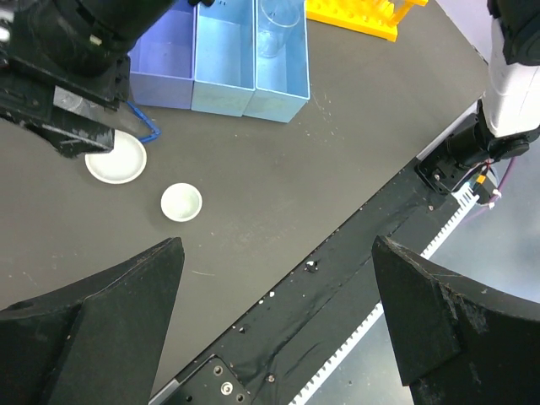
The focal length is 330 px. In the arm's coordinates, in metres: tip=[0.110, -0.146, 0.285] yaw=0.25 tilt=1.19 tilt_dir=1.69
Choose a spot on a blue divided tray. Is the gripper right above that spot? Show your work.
Blue divided tray: pixel (274, 105)
Going straight down, the gripper lands at: (209, 283)
Error right in the picture: about 0.067 m
Error up in the picture: about 0.231 m
Picture right, in the arm's axes = (cos(yaw), sin(yaw)) = (cos(0.25), sin(0.25)) = (0.969, 0.247)
Picture up, in the arm's axes = (-sin(yaw), cos(yaw)) = (-0.247, 0.969)
Move = error right * picture right + error up * picture up = 0.067 * (0.969, 0.247) + 0.231 * (-0.247, 0.969) = (0.008, 0.240) m
New position = tip + move = (0.110, -0.146) + (0.008, 0.240) = (0.118, 0.094) m
Distance to move = sqrt(0.008^2 + 0.240^2) = 0.240 m
Lined up (within 0.02 m)? 0.240 >= 0.02, so no
